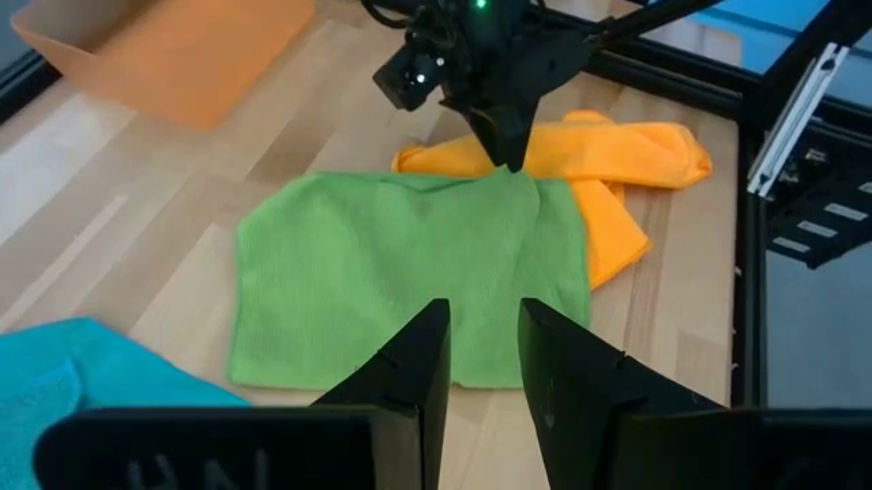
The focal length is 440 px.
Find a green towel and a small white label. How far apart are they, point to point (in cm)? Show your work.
Green towel: at (364, 244), depth ≈ 39.2 cm
Small white label: at (788, 244), depth ≈ 63.4 cm
Difference across the image ≈ 57.3 cm
Depth difference = 63.4 - 39.2 = 24.2 cm
Distance = √(difference across the image² + depth difference²) = √(57.3² + 24.2²) = 62.2 cm
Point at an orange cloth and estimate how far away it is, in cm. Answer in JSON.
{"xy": [601, 154], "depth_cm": 42.1}
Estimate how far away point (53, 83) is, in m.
0.453
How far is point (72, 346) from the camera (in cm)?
32.6
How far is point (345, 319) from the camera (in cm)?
36.2
